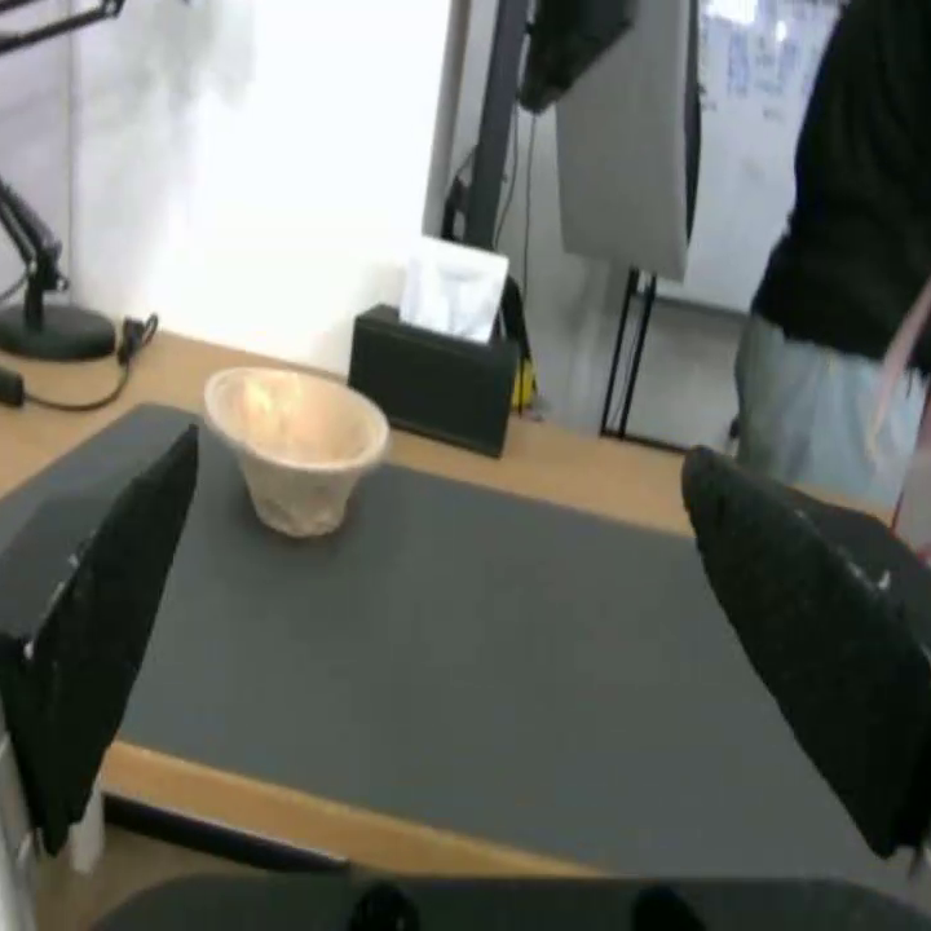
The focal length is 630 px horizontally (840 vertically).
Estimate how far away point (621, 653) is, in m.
0.47
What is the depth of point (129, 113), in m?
0.90
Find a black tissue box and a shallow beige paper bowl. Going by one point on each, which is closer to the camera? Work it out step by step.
Black tissue box: at (440, 385), depth ≈ 74.9 cm
Shallow beige paper bowl: at (307, 435), depth ≈ 59.0 cm
Compare the depths: 59.0 < 74.9
Answer: shallow beige paper bowl
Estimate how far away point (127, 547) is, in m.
0.10
